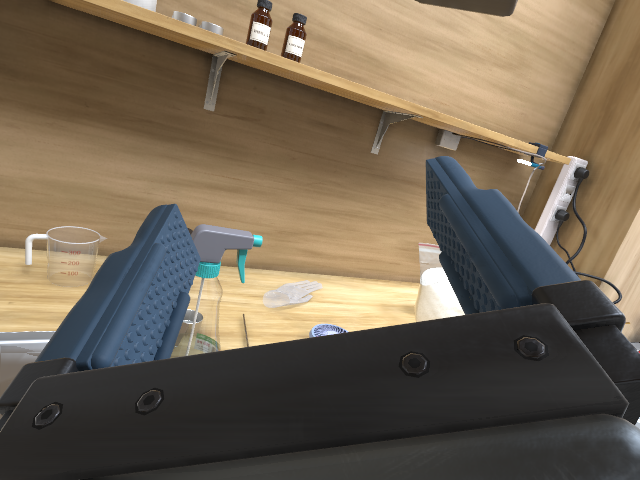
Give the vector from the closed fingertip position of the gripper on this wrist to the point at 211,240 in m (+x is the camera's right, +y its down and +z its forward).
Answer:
(-0.127, 0.012, 0.320)

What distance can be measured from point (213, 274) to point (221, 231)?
2.22 inches

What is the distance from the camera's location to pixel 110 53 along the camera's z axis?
728 millimetres

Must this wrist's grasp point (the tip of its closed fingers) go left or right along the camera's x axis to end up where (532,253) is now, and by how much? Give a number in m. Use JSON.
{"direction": "right", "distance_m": 0.055}

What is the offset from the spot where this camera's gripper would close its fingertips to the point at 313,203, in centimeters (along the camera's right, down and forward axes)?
(-1.1, -8.4, 85.2)

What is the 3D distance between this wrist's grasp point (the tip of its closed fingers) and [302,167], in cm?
82.3

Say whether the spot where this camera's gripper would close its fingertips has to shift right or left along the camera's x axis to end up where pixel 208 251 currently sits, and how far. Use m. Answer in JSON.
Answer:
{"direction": "left", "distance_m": 0.132}

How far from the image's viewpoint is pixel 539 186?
4.215 ft

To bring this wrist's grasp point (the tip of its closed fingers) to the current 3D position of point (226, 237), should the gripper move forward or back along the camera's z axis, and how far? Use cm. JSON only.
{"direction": "forward", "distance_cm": 32.6}

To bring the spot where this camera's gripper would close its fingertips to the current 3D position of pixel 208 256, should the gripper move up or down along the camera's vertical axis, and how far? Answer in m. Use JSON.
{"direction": "down", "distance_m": 0.031}

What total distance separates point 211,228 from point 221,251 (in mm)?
31

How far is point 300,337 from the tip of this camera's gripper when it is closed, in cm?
63.1

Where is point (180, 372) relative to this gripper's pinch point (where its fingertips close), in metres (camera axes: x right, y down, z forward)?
(-0.018, 0.034, -0.086)

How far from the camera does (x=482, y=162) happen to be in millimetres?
1174

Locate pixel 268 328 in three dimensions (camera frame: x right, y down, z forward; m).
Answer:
(-0.100, 0.172, 0.751)

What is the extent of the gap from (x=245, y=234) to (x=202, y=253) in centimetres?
5.8

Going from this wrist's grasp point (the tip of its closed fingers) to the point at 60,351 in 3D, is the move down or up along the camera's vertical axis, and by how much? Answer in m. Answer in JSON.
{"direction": "down", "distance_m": 0.037}

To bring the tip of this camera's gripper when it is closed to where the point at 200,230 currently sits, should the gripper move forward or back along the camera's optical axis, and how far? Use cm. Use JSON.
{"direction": "forward", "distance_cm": 31.3}

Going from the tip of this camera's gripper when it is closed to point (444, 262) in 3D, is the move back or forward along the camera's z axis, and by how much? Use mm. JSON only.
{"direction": "back", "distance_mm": 24}

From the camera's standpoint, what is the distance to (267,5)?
0.696 meters
